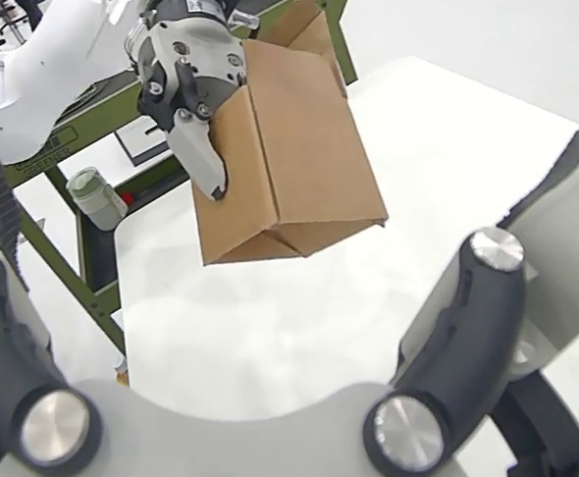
[request] What's the distance from my viewpoint to point (359, 393)?
1. 4.1 cm
2. 7.0 cm
[reply] 2
[request] What's the distance from my viewpoint to point (549, 298)?
1. 16.4 cm
2. 9.1 cm
[reply] 2
[request] What's the distance from my viewpoint to point (98, 359)?
1. 136.5 cm
2. 83.2 cm
[reply] 1
[request] What's the distance from my viewpoint to point (104, 228)?
1. 395.4 cm
2. 210.6 cm
3. 112.1 cm
[reply] 3
[request] What's the distance from my viewpoint to point (99, 39)?
1. 75.2 cm
2. 38.2 cm
[reply] 2
[request] What's the distance from my viewpoint to point (308, 377)?
1. 75.3 cm
2. 49.4 cm
3. 32.4 cm
[reply] 2
